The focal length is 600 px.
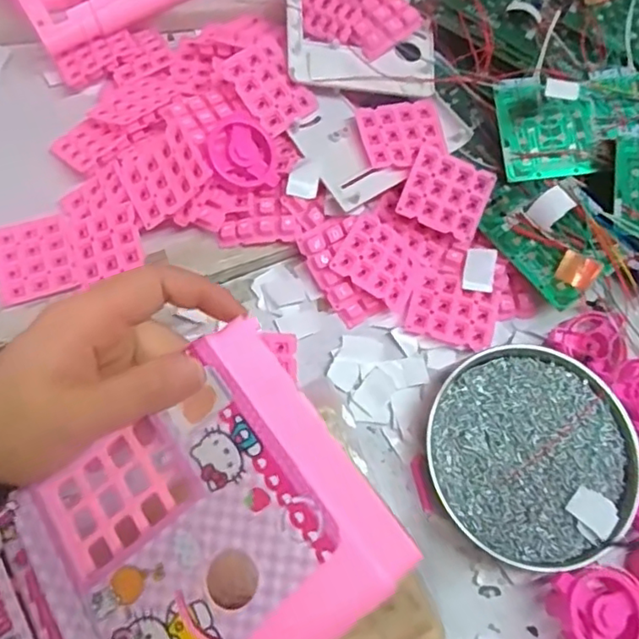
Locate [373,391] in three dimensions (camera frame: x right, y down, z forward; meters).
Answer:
(0.036, 0.049, 0.405)

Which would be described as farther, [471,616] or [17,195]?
[17,195]

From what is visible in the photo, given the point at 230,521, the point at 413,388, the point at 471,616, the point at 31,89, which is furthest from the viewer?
the point at 31,89

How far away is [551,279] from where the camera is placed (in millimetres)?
408

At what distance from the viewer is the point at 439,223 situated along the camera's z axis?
1.388 ft

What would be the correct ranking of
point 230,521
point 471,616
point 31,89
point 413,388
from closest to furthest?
point 230,521, point 471,616, point 413,388, point 31,89

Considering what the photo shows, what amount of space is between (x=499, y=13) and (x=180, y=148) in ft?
0.897

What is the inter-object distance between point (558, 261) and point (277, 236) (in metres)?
0.194

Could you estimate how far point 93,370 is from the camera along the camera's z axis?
0.262 meters

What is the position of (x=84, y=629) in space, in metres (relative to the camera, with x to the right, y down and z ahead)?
(-0.092, 0.121, 0.233)

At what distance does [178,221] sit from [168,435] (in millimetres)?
195

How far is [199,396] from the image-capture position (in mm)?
259

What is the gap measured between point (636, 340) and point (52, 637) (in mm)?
396

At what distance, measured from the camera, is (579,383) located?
0.399 m

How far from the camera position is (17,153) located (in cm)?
44.6

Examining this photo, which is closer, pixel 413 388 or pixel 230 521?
pixel 230 521

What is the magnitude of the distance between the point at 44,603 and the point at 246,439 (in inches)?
4.10

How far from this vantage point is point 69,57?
18.19 inches

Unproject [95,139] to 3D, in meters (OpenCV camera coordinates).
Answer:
(-0.164, -0.131, 0.435)

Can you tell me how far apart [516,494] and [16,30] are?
1.675 ft

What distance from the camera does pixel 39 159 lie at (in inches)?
17.40

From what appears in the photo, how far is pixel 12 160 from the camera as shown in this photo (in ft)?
1.448

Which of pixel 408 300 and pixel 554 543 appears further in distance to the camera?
pixel 408 300
